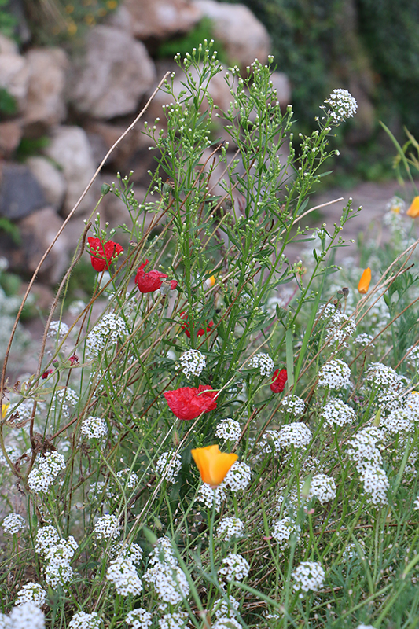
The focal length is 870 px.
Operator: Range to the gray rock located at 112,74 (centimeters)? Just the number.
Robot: 291.0
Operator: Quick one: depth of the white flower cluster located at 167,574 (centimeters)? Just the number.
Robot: 76.5
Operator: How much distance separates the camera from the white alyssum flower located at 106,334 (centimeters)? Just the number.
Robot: 89.9
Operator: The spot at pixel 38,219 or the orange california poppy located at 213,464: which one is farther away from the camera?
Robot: spot at pixel 38,219
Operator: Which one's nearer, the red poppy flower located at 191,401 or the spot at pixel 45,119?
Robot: red poppy flower located at 191,401
